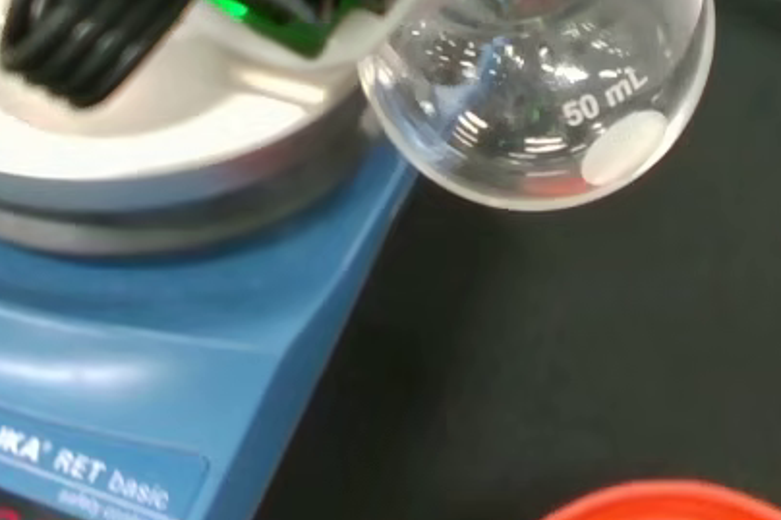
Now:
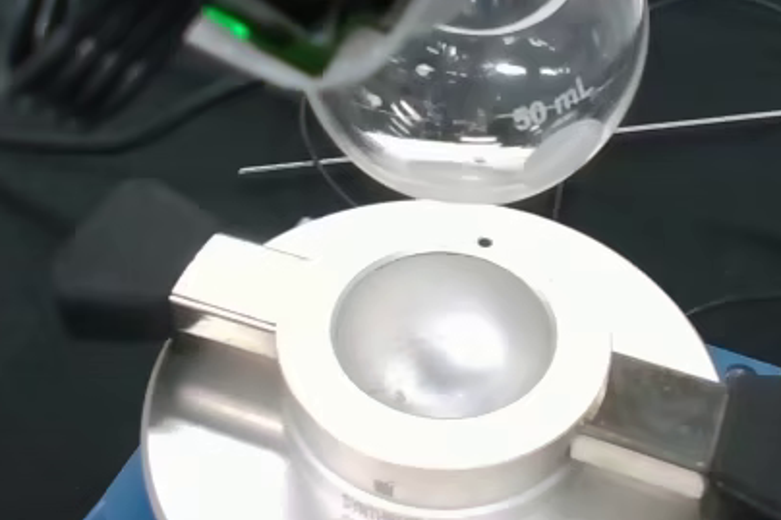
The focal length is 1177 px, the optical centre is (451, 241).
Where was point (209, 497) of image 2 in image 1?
out of view
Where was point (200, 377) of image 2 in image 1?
out of view
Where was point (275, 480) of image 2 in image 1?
out of view
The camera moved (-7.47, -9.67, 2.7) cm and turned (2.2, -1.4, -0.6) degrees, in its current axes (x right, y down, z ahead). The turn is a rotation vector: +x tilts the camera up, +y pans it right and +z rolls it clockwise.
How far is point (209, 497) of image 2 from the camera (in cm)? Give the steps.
Match in image 1: out of view, so can't triangulate
Estimated depth: about 27.0 cm
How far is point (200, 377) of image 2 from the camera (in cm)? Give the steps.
Match in image 1: out of view, so can't triangulate
Estimated depth: about 29.3 cm
